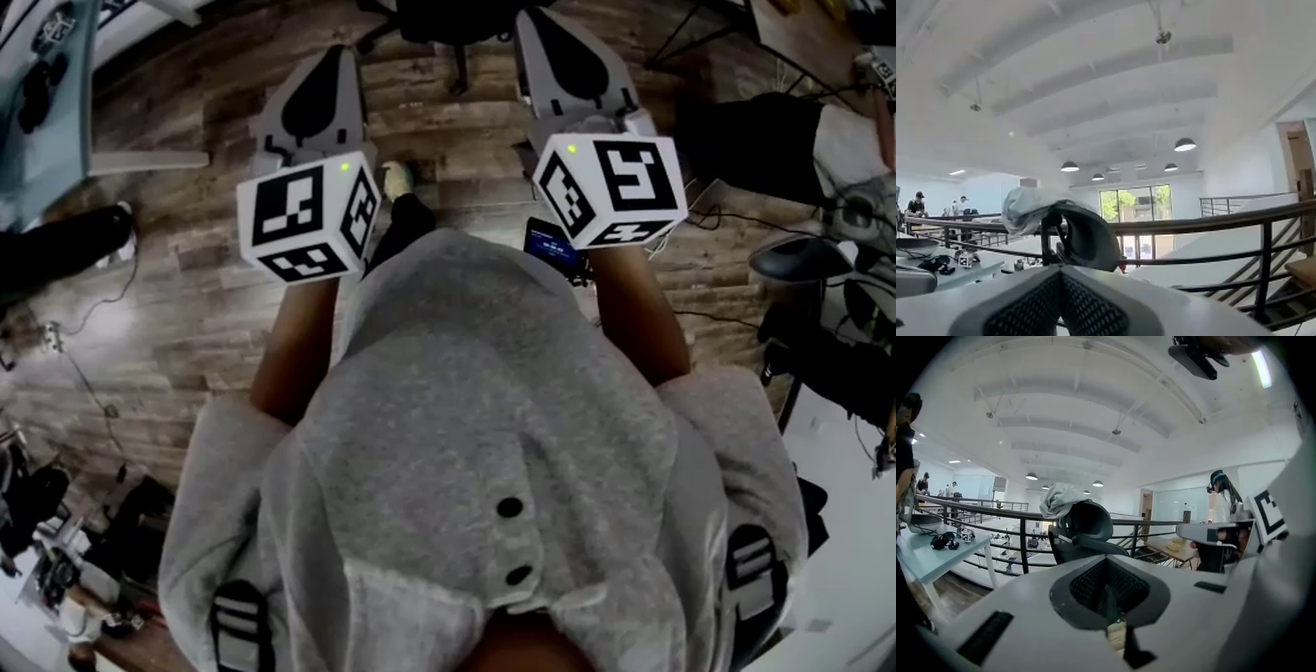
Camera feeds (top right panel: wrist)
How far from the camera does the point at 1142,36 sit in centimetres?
282.8

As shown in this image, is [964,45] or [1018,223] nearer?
[1018,223]

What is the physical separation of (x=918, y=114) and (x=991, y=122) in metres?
1.990

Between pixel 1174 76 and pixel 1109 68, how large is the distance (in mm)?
1476

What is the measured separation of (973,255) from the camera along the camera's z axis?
90.7 centimetres

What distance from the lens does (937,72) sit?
7.328 feet

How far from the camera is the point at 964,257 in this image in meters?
0.851

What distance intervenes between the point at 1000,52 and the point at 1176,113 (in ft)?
14.805

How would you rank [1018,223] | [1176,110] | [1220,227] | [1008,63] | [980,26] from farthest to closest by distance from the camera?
1. [1176,110]
2. [1008,63]
3. [980,26]
4. [1220,227]
5. [1018,223]

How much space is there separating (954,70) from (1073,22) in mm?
2360

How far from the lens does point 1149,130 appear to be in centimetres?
555.4

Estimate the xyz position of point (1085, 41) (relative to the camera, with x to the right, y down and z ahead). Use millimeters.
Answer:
(-256, -2194, 2801)

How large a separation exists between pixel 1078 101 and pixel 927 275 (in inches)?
188.91

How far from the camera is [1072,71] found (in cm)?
351.1

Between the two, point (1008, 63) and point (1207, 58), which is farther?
point (1207, 58)

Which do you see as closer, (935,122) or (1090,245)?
(1090,245)

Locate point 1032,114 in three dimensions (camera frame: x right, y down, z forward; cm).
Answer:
(-201.2, -154.2, 466.5)

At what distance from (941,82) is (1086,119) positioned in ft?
12.086

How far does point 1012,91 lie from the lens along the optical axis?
3645mm

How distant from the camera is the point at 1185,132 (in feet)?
18.563

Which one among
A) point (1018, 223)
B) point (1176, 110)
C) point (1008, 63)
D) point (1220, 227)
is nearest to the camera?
point (1018, 223)

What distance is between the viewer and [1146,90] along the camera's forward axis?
14.034ft

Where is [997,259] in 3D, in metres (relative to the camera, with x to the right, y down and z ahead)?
(-0.828, 0.737, 1.129)
